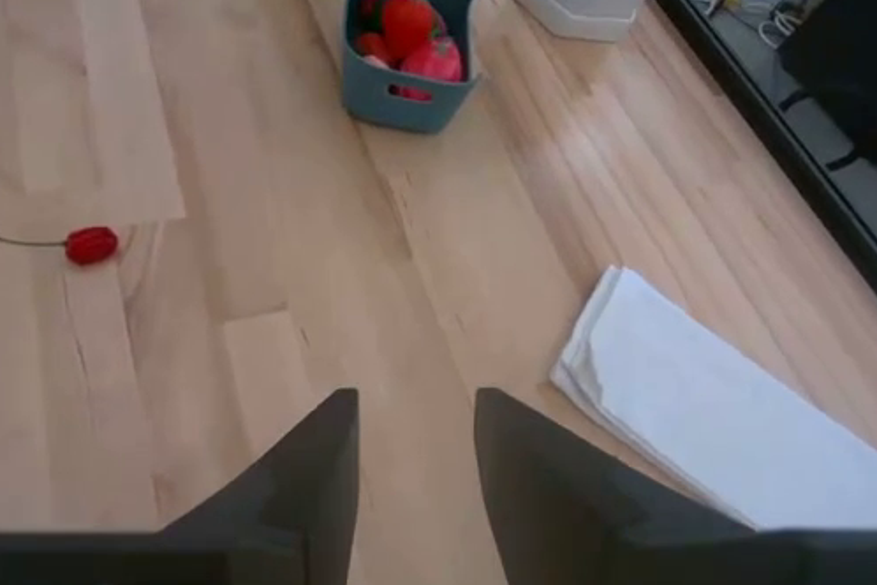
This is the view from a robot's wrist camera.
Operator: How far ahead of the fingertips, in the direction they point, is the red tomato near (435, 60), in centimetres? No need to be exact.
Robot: Something like 35 centimetres.
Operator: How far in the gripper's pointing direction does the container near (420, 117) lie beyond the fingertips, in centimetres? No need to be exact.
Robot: I'd say 34 centimetres.
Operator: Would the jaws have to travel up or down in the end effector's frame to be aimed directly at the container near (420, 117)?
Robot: You'd move up.
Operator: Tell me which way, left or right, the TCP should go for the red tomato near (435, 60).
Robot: Right, judging by the image.
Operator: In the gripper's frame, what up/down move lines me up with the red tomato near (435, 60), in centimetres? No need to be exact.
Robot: Go 8 centimetres up.
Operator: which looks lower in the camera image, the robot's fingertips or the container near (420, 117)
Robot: The robot's fingertips are lower in the camera image.
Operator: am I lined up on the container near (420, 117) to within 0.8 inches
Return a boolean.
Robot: False
